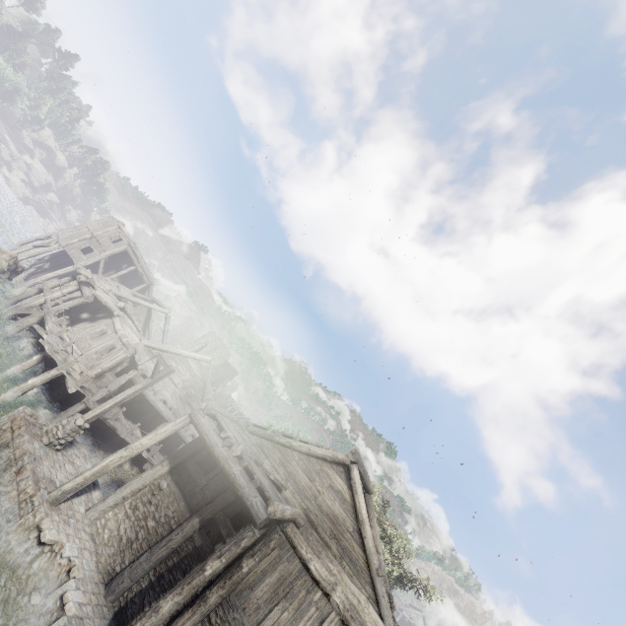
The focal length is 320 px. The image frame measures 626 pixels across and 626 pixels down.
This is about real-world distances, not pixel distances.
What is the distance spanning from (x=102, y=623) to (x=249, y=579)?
4.01 metres

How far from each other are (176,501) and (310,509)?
15.8 feet

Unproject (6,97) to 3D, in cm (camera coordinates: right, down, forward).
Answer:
(-6735, -4731, 6908)

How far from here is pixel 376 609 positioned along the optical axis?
9198 millimetres

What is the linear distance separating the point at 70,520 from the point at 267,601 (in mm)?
6724

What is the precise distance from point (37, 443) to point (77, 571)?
4.47 metres

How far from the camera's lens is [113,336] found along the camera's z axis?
20034 millimetres

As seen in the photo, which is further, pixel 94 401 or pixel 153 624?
pixel 94 401

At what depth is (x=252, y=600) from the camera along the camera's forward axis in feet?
30.9

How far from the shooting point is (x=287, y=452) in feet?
40.8

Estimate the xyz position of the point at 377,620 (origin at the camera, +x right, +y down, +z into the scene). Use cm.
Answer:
(182, 880, 900)

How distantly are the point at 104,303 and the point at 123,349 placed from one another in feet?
13.6

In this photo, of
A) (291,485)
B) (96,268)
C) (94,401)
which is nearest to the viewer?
(291,485)

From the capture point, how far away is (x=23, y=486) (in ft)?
30.6

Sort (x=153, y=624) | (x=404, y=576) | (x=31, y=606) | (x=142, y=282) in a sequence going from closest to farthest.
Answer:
(x=153, y=624)
(x=31, y=606)
(x=404, y=576)
(x=142, y=282)

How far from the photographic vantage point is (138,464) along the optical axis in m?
20.7

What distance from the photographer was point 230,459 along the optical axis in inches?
401

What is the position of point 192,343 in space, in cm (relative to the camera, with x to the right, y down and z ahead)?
(-1634, 416, 4263)

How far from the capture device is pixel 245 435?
42.5 feet

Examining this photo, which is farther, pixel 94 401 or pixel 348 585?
pixel 94 401

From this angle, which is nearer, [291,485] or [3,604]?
[3,604]

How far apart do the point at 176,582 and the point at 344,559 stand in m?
5.27

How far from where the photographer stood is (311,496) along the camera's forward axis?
37.1ft
